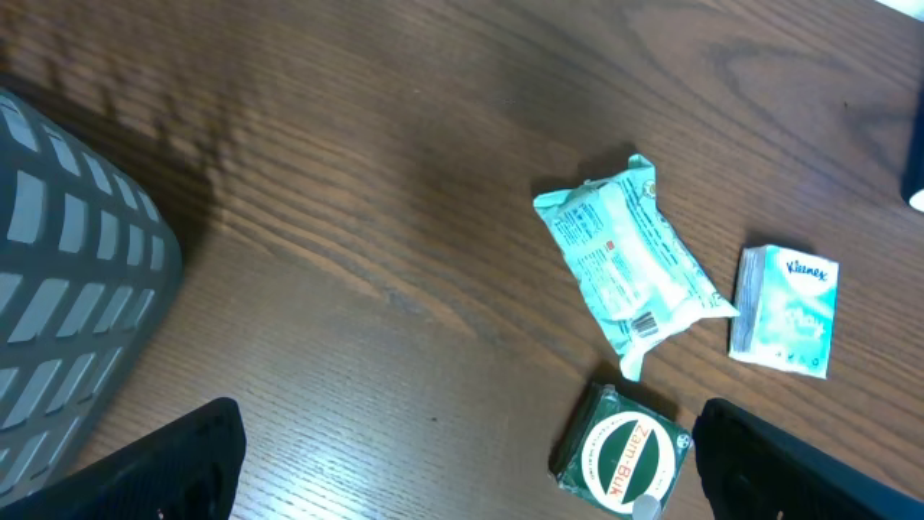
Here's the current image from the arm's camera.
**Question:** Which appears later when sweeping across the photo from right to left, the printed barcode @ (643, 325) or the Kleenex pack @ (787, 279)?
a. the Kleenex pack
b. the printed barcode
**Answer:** b

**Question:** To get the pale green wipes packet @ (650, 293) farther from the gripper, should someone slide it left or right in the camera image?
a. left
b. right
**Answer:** b

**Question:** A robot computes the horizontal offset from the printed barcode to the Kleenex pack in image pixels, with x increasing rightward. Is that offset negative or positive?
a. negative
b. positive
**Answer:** b

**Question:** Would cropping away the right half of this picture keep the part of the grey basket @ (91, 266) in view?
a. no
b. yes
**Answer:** b

